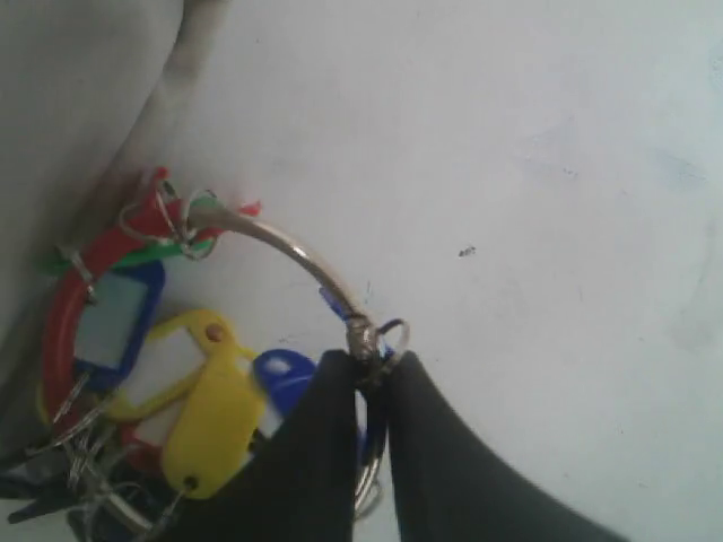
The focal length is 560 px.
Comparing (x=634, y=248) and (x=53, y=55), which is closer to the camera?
(x=53, y=55)

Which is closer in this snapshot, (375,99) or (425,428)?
(425,428)

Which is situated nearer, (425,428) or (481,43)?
(425,428)

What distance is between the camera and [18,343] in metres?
0.17

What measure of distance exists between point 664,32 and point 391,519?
230 mm

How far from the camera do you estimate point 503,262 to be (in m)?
0.23

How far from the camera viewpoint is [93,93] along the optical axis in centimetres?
17.2

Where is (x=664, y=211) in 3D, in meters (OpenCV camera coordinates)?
(0.134, -0.016, 0.248)

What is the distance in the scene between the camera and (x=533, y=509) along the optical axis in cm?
6.4

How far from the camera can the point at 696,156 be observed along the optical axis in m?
0.25

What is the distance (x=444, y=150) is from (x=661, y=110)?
10.4 cm

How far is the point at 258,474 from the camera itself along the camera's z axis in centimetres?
7.4

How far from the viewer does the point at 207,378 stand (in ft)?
0.56

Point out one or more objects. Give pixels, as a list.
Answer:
- metal ring (289, 248)

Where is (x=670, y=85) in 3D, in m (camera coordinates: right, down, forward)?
(0.133, -0.070, 0.241)

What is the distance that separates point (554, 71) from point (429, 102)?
0.182ft

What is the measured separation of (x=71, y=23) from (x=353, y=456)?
151 millimetres

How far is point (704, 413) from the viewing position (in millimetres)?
268
